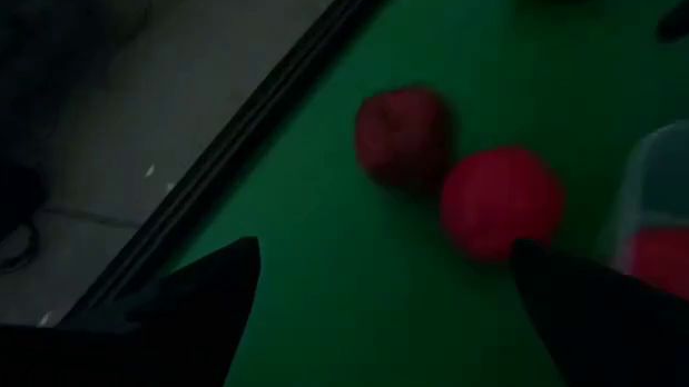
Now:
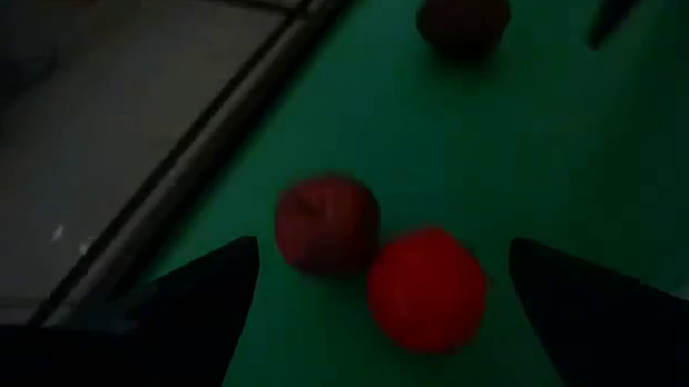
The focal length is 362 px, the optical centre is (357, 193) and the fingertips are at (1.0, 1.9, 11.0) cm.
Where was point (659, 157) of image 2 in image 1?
out of view
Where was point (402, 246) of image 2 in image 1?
[477, 160]
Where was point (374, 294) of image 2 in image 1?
[446, 201]
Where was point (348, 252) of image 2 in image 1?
[423, 161]
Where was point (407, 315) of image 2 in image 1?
[478, 219]
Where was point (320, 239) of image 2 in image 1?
[396, 145]
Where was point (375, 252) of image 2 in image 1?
[450, 167]
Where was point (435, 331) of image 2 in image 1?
[504, 236]
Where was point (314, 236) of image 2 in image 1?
[391, 142]
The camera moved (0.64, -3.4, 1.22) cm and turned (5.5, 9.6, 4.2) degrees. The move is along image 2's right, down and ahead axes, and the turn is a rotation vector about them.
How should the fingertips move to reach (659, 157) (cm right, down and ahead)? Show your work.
Match in image 1: out of view, so can't triangulate
Depth ≈ 25.4 cm
Right of the camera ≈ 21.5 cm
Down from the camera ≈ -2.6 cm
From the fingertips = (right, down, depth) - fingertips = (21.5, -2.6, 25.4) - (1.0, 1.9, 11.0) = (20.5, -4.5, 14.4) cm
Between the fingers? no
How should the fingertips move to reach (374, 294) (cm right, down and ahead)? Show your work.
Match in image 1: (446, 201)
Lens distortion: small
Without the rotation = (446, 201) rotated by (-5.5, -9.6, -4.2) degrees = (386, 231)
Shift in y = 231 - 294 = -63 px
Pixels from centre = 231 - 193 = 38 px
Depth = (focal length · move down - pixels from centre · move ahead) / shift = (362 · (-3.4) - 38 · 1.22) / (-63) = (-1230.8 - 46.36) / (-63) = -1277.16 / (-63) = 20.3 cm
Right of the camera = (x - centre x) · depth / focal length = (374 - 357) · 20.3 / 362 = 1.0 cm
Down from the camera = (y - centre y) · depth / focal length = (294 - 193) · 20.3 / 362 = 5.7 cm
From the fingertips = (right, down, depth) - fingertips = (1.0, 5.7, 20.3) - (1.0, 1.9, 11.0) = (0.0, 3.8, 9.3) cm
Between the fingers? no
